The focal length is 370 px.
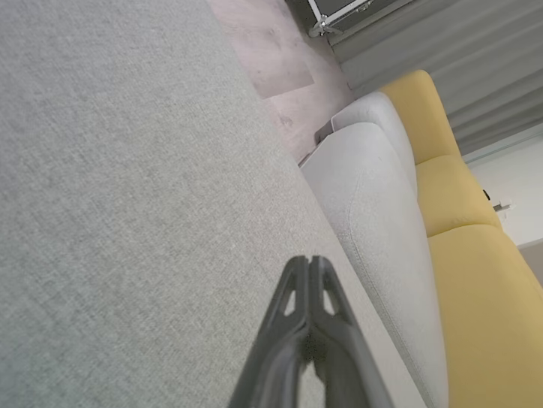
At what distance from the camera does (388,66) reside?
3.33 m

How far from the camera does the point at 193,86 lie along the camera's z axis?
261mm

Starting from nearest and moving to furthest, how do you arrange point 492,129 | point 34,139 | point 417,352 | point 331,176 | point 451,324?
point 34,139, point 417,352, point 331,176, point 451,324, point 492,129

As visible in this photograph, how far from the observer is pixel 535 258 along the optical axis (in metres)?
1.62

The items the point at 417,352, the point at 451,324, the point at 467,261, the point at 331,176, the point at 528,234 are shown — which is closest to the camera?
the point at 417,352

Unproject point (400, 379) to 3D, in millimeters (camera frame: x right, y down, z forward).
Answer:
(157, 214, 416)

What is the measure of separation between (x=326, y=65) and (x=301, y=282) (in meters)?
2.94

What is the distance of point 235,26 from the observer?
58.52 inches

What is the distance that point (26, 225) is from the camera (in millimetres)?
129

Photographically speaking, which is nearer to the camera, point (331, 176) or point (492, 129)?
point (331, 176)

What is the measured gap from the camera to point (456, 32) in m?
3.09

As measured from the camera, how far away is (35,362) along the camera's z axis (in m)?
0.11

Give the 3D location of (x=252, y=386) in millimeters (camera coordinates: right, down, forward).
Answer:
(-3, 32, 62)

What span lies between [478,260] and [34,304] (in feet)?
4.81

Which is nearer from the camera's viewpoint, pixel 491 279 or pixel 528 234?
pixel 491 279

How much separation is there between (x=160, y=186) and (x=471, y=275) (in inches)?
52.55

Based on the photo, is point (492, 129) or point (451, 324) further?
point (492, 129)

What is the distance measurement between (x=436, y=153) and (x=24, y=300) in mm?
2861

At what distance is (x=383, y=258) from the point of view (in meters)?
0.67

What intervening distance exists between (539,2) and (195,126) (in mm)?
3772

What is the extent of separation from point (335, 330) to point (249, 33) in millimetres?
1682

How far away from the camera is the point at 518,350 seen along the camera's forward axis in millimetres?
853

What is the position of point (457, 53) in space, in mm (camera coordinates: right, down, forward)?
(1608, -1306, 3141)
